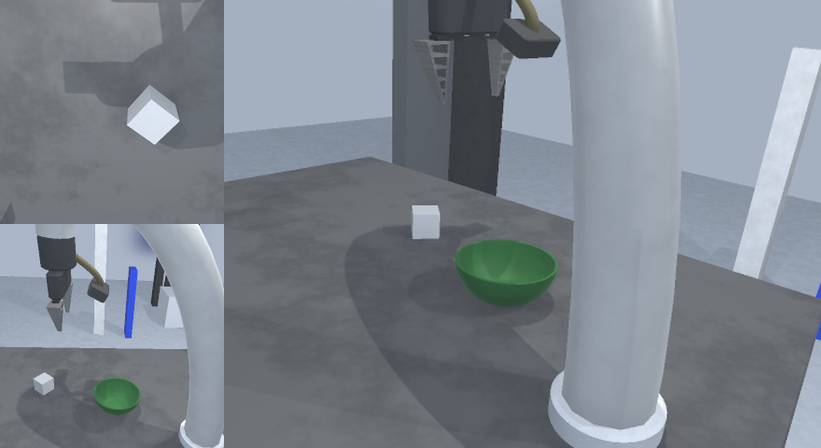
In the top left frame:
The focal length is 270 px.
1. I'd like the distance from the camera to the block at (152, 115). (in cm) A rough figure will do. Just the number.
25
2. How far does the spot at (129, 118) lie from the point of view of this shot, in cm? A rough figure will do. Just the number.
26
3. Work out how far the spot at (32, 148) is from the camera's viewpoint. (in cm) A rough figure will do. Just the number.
32
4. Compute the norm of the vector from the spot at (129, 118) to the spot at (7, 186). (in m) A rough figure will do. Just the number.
0.20
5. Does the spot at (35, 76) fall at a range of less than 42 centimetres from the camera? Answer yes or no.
yes
